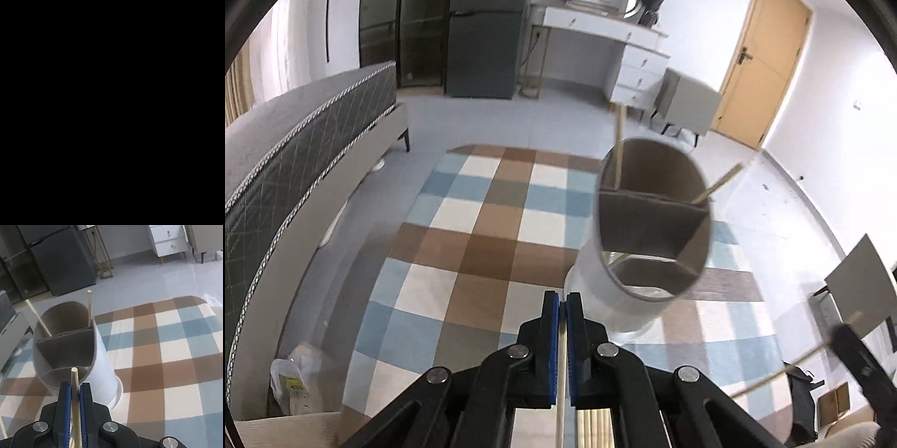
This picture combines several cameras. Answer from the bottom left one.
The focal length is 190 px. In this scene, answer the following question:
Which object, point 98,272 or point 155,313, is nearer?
point 155,313

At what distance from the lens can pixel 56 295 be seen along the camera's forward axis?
6.590ft

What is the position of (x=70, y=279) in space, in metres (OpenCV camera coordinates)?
(-0.406, -0.593, 1.899)

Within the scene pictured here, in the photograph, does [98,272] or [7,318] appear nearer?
[7,318]

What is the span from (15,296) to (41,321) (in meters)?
2.146

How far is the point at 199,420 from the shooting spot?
259 millimetres

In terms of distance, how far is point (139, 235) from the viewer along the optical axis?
6.908ft

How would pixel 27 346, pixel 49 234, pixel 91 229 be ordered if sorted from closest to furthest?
pixel 27 346 → pixel 49 234 → pixel 91 229

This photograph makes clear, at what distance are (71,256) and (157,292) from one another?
3.044 ft

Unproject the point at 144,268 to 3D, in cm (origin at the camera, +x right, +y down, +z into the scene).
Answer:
(37.1, -71.1, 192.6)

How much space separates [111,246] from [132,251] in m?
0.266

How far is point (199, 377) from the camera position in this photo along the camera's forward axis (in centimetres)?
32.3

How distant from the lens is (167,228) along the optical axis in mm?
1614

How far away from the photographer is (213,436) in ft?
0.756

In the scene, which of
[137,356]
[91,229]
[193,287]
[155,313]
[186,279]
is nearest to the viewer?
[137,356]

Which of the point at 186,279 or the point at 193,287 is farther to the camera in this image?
the point at 186,279

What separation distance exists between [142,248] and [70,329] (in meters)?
2.219

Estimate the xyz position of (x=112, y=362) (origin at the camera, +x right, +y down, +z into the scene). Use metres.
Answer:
(0.002, 0.057, 0.427)

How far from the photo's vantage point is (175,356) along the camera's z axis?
1.260ft

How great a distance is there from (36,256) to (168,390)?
73.45 inches

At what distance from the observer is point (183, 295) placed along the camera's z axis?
1.276 meters

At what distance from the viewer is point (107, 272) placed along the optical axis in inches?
82.79

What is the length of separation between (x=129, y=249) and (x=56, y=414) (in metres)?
2.415
